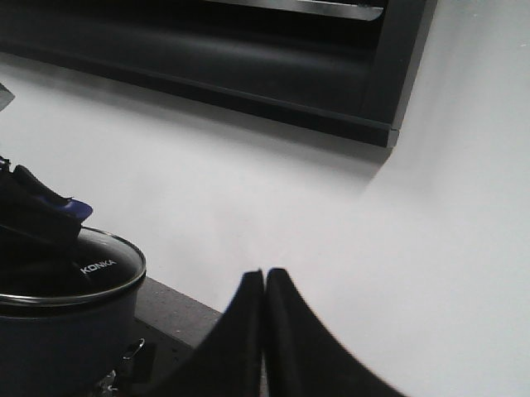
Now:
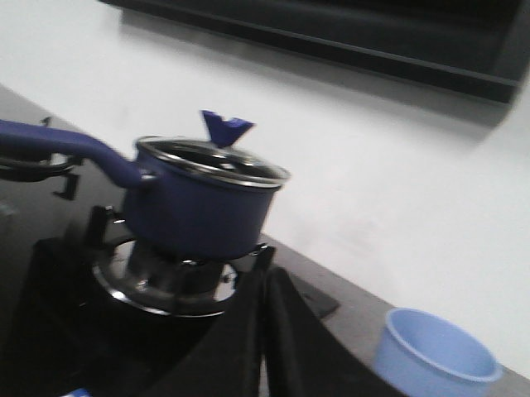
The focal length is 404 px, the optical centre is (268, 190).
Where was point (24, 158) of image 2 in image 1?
out of view
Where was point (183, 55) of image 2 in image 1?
[48, 91]
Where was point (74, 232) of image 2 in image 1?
out of view
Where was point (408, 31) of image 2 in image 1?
[279, 64]
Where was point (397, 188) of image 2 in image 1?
[294, 232]
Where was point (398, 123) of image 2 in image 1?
[286, 162]
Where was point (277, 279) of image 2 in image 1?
on the gripper
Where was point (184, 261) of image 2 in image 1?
out of view
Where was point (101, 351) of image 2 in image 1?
out of view
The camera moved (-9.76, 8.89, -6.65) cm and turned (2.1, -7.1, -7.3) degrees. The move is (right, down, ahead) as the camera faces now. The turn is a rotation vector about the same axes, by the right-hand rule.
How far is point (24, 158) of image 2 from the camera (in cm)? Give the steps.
Match in image 1: out of view, so can't triangulate
Depth by eye: about 66.2 cm
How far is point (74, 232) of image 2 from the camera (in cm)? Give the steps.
Match in image 1: out of view, so can't triangulate
Depth by eye: about 51.0 cm
